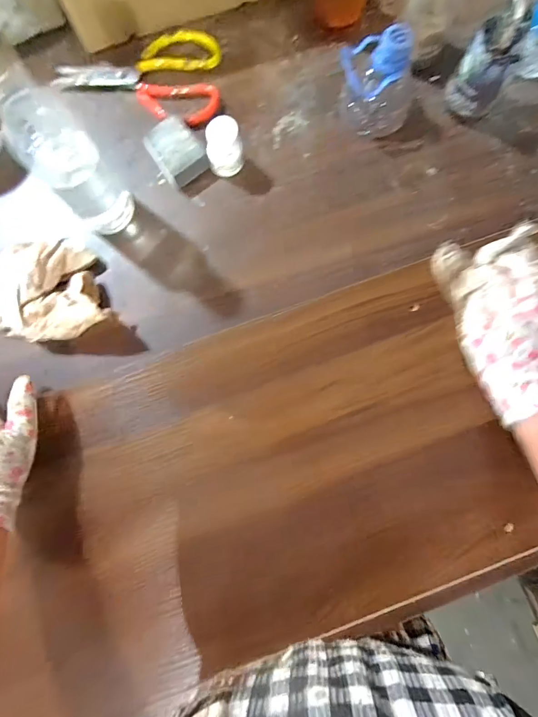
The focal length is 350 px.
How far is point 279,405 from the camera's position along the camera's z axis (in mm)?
428

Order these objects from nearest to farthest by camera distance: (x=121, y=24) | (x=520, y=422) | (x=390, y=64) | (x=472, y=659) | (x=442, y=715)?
1. (x=442, y=715)
2. (x=520, y=422)
3. (x=390, y=64)
4. (x=121, y=24)
5. (x=472, y=659)

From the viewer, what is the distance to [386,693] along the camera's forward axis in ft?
0.697

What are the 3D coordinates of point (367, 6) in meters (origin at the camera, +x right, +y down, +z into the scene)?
(0.129, -0.462, 0.463)

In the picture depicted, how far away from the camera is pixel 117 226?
42.7 cm

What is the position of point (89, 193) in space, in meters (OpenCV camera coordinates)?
(-0.183, -0.168, 0.361)

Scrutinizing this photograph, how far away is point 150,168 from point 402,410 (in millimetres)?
419

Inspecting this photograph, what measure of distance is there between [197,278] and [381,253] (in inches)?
8.93

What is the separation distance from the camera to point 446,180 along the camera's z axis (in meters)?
0.449

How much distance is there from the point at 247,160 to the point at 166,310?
0.212 meters

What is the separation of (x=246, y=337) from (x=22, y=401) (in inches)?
9.42

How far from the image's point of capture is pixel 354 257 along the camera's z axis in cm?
43.5

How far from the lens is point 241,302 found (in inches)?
16.91

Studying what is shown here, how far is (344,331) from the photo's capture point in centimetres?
41.5

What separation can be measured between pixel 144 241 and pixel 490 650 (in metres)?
1.421

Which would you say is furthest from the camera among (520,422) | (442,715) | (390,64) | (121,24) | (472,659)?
(472,659)

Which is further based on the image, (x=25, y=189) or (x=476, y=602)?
(x=476, y=602)

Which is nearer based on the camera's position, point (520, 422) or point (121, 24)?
point (520, 422)

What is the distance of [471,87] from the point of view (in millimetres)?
406

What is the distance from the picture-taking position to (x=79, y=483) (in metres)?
0.387

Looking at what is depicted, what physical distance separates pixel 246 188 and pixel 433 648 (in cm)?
59.4

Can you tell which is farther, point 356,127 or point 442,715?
point 356,127

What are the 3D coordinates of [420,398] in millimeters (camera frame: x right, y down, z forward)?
(168, 44, 390)
